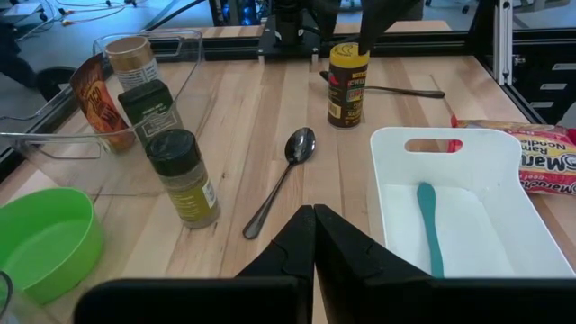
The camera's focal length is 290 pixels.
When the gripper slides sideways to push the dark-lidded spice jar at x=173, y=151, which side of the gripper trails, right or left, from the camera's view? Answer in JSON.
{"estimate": "right"}
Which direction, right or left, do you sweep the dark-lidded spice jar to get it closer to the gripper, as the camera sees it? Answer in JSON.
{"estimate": "right"}
